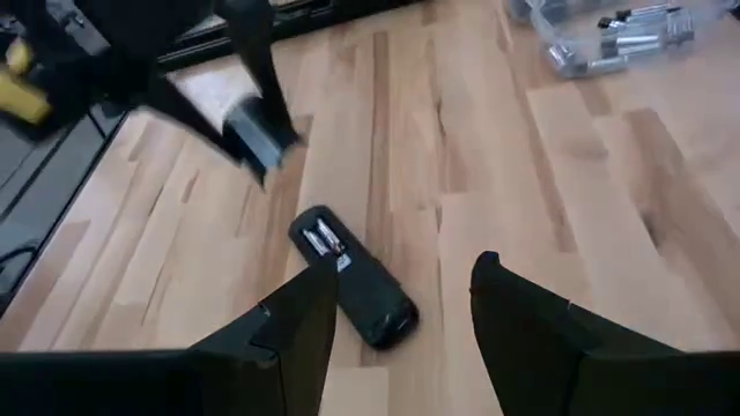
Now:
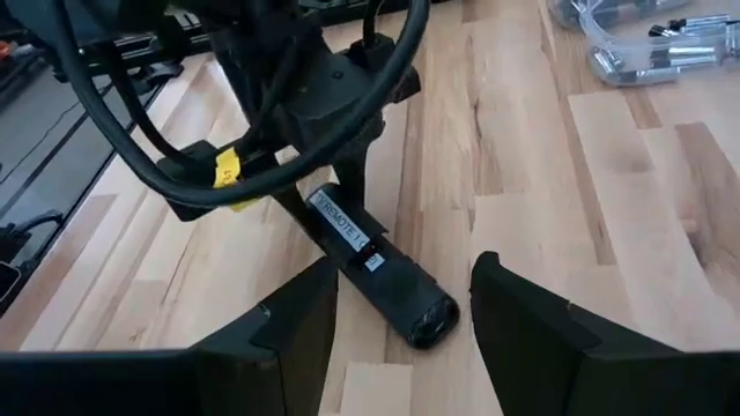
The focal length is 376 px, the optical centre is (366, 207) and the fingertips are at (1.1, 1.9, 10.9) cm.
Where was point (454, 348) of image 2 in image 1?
[415, 349]
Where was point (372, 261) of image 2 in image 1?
[340, 262]
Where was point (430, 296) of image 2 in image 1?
[393, 297]
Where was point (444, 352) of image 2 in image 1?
[404, 353]
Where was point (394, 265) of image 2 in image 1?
[362, 268]
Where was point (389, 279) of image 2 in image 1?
[356, 281]
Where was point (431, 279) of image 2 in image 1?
[396, 280]
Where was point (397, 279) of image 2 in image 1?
[363, 281]
